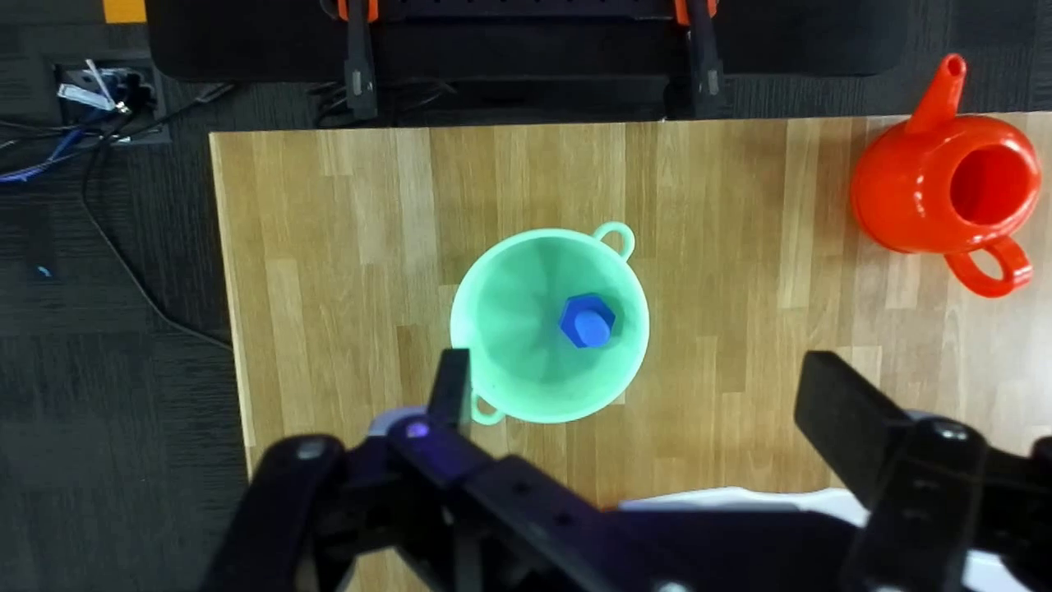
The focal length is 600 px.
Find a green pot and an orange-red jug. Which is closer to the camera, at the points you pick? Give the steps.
Green pot: at (519, 338), depth ≈ 53.5 cm
Orange-red jug: at (945, 185), depth ≈ 42.7 cm
Depths: 42.7 < 53.5
Closer to the camera: orange-red jug
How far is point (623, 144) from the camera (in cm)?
50.3
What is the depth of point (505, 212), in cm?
51.2
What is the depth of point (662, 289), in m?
0.52
